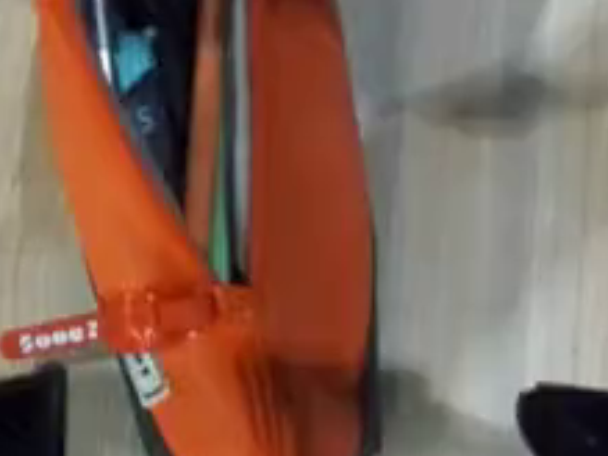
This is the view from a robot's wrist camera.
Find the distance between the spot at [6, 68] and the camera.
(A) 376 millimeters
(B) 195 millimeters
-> A
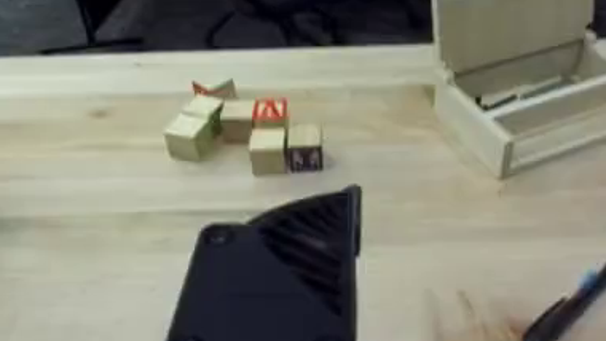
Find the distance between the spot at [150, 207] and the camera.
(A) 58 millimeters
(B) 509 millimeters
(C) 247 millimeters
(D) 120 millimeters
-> B
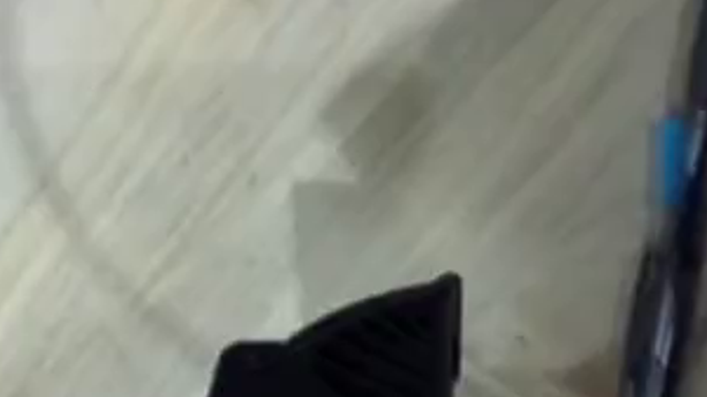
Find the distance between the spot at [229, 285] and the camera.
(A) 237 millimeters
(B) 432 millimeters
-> A
